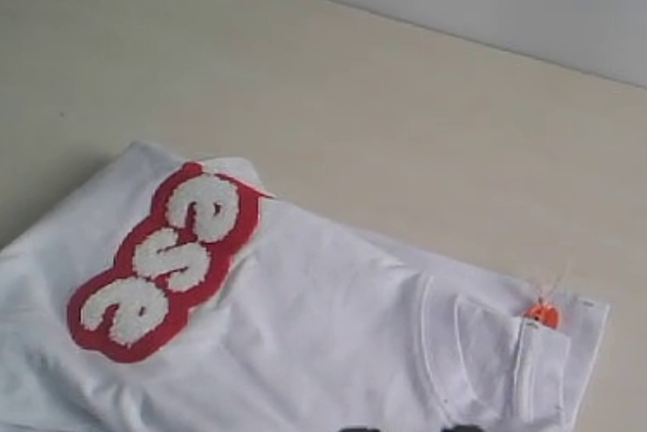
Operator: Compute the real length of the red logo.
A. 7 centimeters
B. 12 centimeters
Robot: B. 12 centimeters
